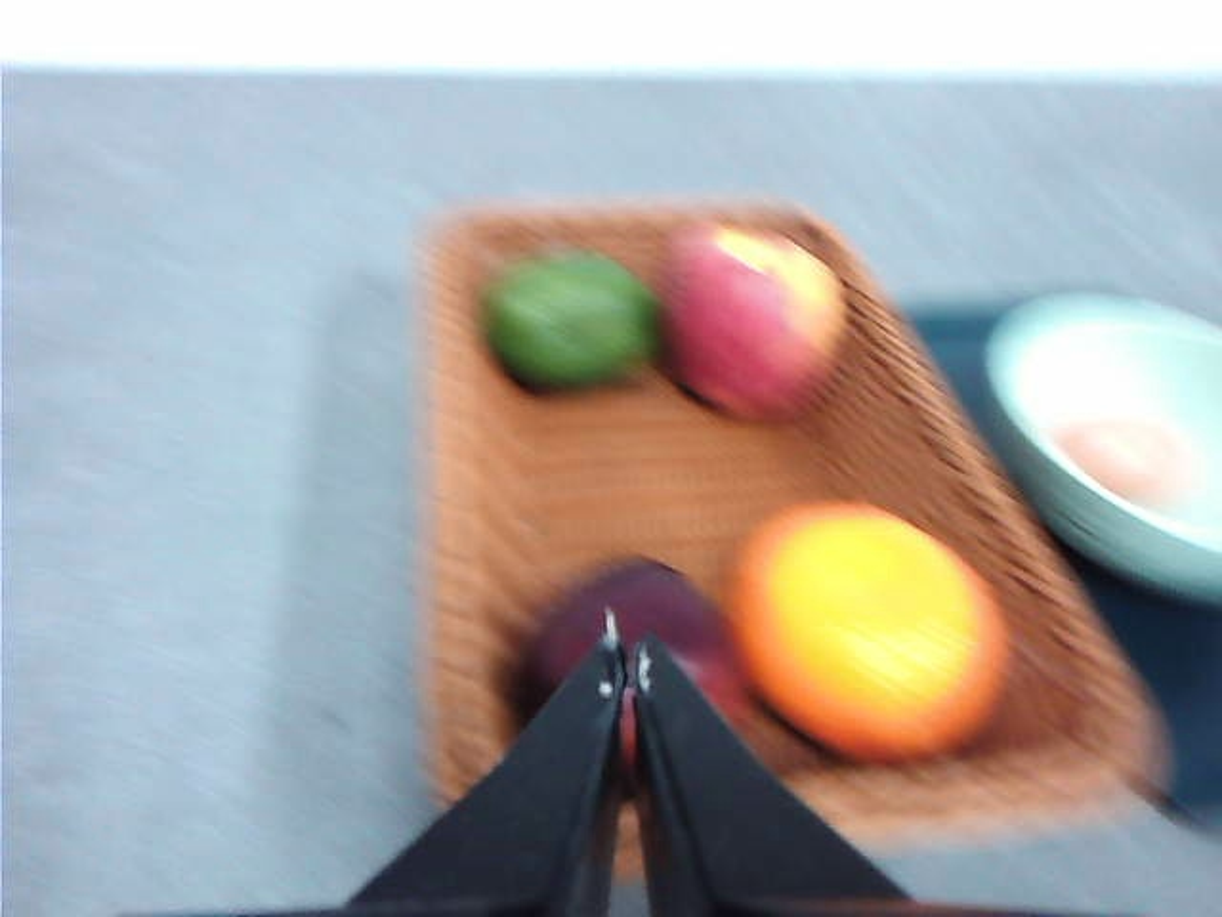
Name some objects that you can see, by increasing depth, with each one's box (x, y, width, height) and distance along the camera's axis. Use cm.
- dark purple fruit: [521, 558, 226, 160]; 24.9 cm
- orange fruit: [727, 502, 281, 258]; 25.0 cm
- dark blue mat: [913, 304, 309, 523]; 33.8 cm
- brown wooden tray: [426, 206, 735, 635]; 35.0 cm
- pink object: [663, 225, 181, 193]; 35.1 cm
- green avocado: [483, 252, 176, 136]; 36.3 cm
- light green bowl: [985, 294, 237, 312]; 37.8 cm

